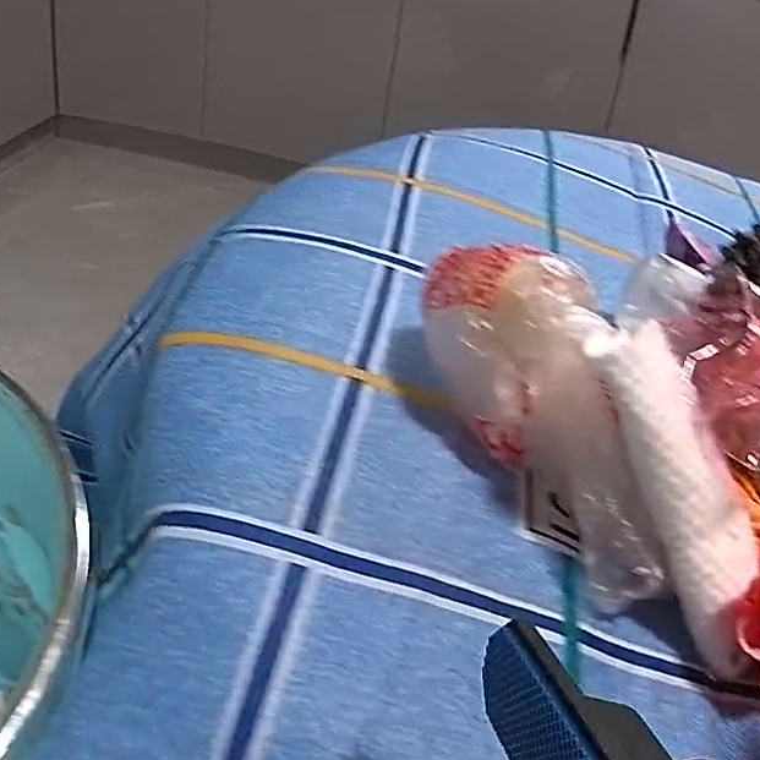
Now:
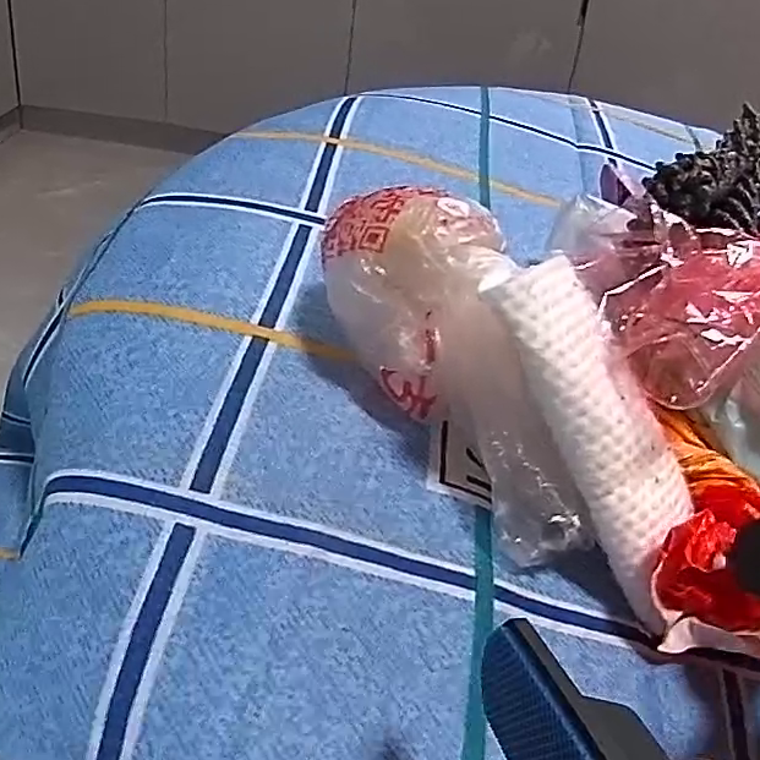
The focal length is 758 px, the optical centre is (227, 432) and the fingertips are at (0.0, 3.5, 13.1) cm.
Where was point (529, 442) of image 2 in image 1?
[621, 497]
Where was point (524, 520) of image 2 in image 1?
[610, 570]
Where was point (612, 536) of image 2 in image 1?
[690, 586]
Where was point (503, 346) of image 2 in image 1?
[603, 407]
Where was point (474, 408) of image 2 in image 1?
[569, 462]
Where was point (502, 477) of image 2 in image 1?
[593, 530]
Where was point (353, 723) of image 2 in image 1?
[460, 758]
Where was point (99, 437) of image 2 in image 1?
[207, 473]
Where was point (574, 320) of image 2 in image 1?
[668, 384]
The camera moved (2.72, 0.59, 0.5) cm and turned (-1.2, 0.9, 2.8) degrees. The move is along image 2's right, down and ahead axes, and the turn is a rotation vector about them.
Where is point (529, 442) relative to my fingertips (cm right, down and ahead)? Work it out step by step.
In image 1: (621, 497)
Lens distortion: too large to triangulate
Estimated depth ≈ 17.9 cm
Right of the camera ≈ 7.5 cm
Down from the camera ≈ 0.2 cm
Offset = (right, down, depth) - fingertips = (7.5, 0.2, 17.9) - (0.0, 3.5, 13.1) = (7.5, -3.3, 4.8) cm
Between the fingers? no
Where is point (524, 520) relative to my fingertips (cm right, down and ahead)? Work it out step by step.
In image 1: (610, 570)
Lens distortion: too large to triangulate
Estimated depth ≈ 18.6 cm
Right of the camera ≈ 7.7 cm
Down from the camera ≈ 2.3 cm
Offset = (right, down, depth) - fingertips = (7.7, 2.3, 18.6) - (0.0, 3.5, 13.1) = (7.7, -1.2, 5.5) cm
Between the fingers? no
